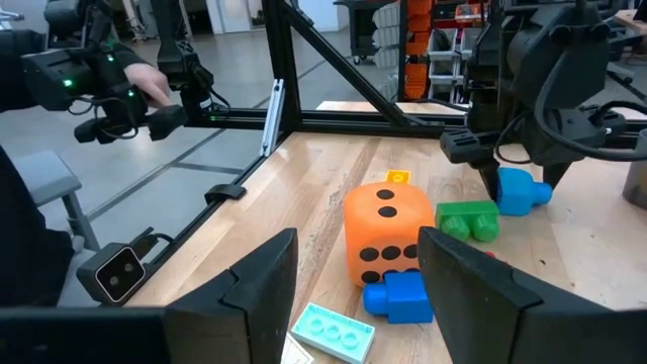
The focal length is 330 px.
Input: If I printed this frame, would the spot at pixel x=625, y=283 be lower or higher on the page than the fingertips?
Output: In the frame, the spot at pixel x=625, y=283 appears lower than the fingertips.
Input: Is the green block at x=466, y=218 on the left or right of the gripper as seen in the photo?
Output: For alignment with the green block at x=466, y=218, the direction of travel is right.
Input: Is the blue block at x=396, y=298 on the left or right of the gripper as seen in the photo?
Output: For alignment with the blue block at x=396, y=298, the direction of travel is right.
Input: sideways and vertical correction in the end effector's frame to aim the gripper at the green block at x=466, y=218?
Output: The in-plane displacement from the gripper axis to the green block at x=466, y=218 amounts to 14.4 centimetres right and 10.6 centimetres down.
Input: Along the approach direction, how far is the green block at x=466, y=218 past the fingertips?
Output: The remaining forward travel before the fingers are even with the green block at x=466, y=218 is 22.5 centimetres.
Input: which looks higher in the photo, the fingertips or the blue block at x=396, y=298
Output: The fingertips are higher in the photo.
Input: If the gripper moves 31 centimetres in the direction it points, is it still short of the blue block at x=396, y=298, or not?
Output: No.
